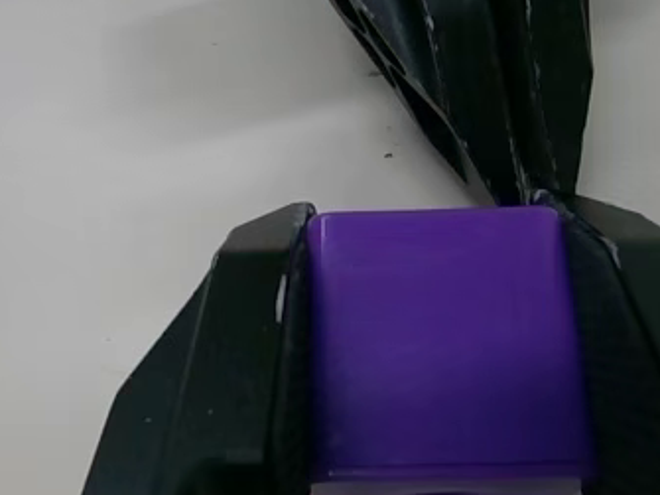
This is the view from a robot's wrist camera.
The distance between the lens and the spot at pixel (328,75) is 122mm.
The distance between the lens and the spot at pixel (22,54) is 129mm.
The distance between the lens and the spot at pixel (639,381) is 66mm.
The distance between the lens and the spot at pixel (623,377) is 69mm.
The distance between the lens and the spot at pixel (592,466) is 74mm.
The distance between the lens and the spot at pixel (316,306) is 81mm.
